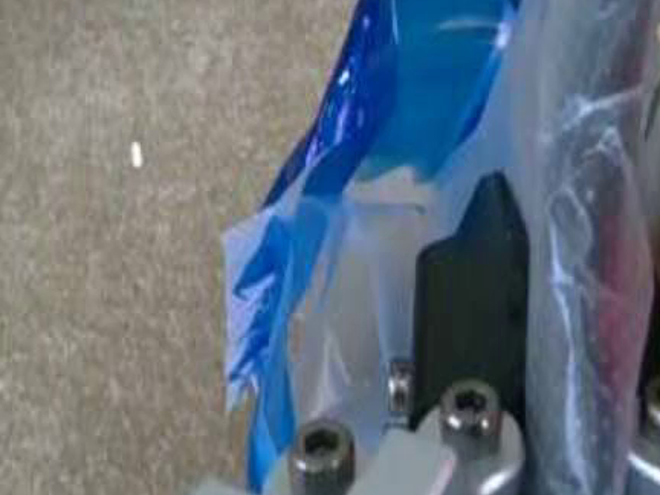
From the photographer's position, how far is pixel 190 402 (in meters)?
0.380

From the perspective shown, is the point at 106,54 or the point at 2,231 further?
the point at 106,54

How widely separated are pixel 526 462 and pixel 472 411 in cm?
1.0

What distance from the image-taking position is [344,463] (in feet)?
0.320

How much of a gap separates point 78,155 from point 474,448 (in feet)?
1.172

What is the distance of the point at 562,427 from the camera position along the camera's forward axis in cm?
10.1

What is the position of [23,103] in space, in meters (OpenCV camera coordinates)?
(-0.160, -0.058, 0.424)

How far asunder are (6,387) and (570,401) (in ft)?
1.078

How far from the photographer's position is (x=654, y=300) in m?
0.107

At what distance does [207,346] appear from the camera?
0.391 metres

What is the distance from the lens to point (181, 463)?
369 mm

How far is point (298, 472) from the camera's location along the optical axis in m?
0.096

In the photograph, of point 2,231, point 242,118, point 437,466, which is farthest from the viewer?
point 242,118

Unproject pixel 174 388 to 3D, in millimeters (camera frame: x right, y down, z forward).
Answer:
(-74, 52, 382)

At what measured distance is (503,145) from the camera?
0.133 m

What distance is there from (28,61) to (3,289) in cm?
10.1

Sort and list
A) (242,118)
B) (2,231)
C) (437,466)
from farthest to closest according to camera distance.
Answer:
(242,118) > (2,231) > (437,466)

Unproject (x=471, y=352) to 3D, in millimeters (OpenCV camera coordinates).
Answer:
(22, 12, 111)

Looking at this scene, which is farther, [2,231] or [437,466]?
[2,231]

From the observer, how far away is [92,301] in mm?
391

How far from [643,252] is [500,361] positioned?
0.080 ft
